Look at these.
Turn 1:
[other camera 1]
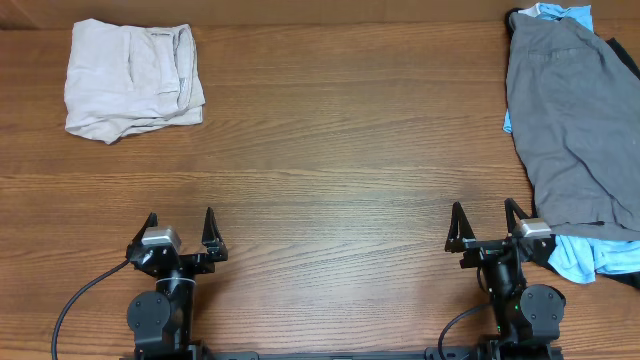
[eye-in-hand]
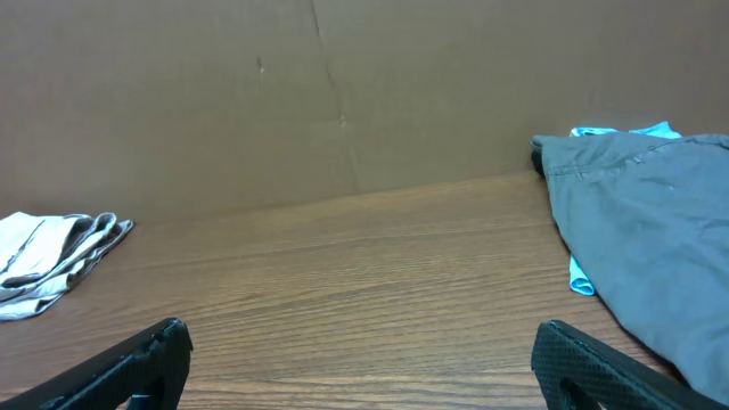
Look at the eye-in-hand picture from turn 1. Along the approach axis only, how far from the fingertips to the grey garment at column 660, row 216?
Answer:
9 in
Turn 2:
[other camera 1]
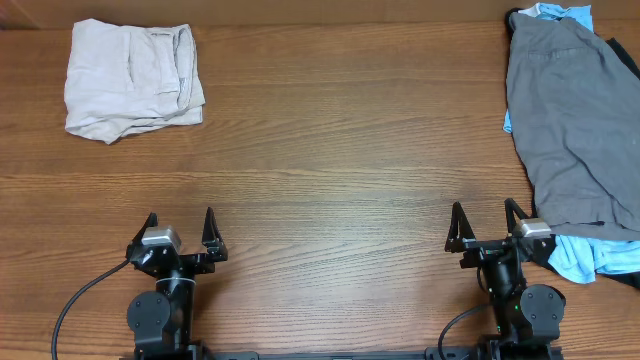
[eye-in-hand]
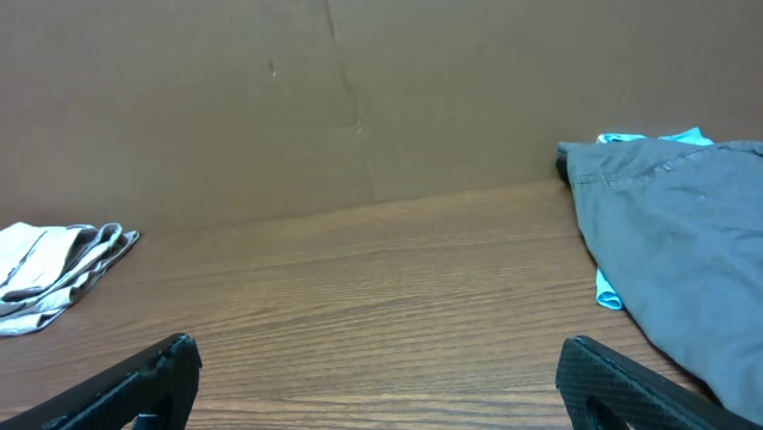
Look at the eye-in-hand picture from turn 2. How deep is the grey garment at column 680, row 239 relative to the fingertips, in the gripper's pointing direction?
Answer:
9 in
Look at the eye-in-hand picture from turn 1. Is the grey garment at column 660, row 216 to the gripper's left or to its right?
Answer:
Right
